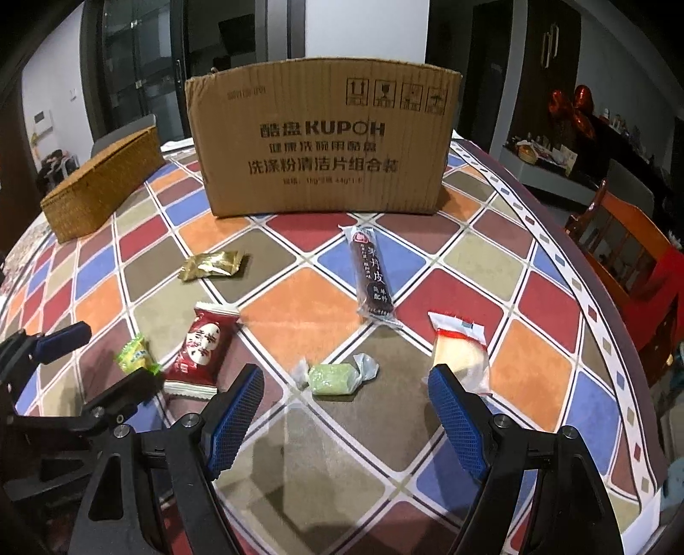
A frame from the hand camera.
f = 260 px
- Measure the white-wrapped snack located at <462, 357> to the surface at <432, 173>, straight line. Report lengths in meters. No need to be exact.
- Roughly 0.17 m.
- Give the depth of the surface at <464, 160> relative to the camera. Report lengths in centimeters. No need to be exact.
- The depth is 40 cm.
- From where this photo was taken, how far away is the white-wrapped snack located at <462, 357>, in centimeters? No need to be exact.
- Looks like 14 cm.
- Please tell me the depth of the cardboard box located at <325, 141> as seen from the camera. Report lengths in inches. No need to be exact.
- Somewhere near 8 in.
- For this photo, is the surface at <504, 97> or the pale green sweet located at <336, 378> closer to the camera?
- Going with the pale green sweet located at <336, 378>.
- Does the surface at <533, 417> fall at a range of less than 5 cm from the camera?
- No
